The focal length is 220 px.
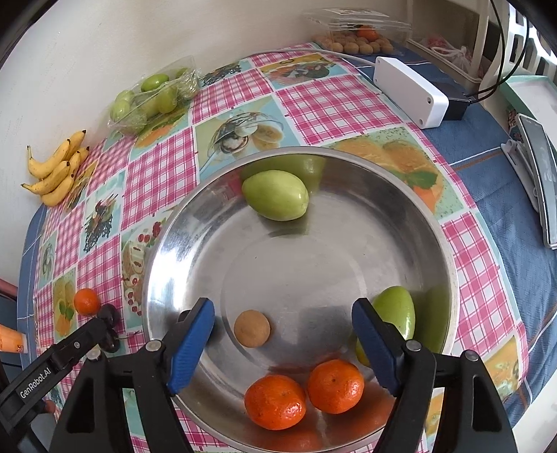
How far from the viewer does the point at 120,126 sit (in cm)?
27.8

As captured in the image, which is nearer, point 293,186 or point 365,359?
point 365,359

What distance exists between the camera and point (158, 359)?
6.0 centimetres

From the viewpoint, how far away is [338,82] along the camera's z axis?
0.835 ft

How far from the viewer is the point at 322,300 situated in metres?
0.153

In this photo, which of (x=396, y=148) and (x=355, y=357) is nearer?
(x=355, y=357)

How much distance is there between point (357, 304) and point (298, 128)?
0.649ft

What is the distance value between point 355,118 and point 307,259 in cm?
17.1

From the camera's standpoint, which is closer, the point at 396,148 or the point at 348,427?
the point at 348,427

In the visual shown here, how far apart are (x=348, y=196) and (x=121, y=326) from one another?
26.2cm

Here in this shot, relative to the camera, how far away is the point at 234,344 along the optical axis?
0.498ft

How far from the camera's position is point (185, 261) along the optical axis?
179 millimetres

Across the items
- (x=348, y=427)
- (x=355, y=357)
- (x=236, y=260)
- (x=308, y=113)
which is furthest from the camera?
(x=308, y=113)

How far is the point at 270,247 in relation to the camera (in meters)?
0.179

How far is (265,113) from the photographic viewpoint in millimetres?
251

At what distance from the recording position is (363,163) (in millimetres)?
155

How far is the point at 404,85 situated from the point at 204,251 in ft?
0.930

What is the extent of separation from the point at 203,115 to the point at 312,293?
0.901ft

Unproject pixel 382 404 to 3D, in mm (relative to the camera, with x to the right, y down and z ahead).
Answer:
(68, 115, 98)

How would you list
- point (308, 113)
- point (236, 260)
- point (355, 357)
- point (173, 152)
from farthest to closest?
point (173, 152)
point (308, 113)
point (236, 260)
point (355, 357)

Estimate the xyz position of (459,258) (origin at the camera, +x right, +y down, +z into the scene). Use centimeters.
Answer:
(14.9, 2.3, 13.7)

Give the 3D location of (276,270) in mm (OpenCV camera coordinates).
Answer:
(-2, 34, 170)

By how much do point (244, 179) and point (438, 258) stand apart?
0.161 m
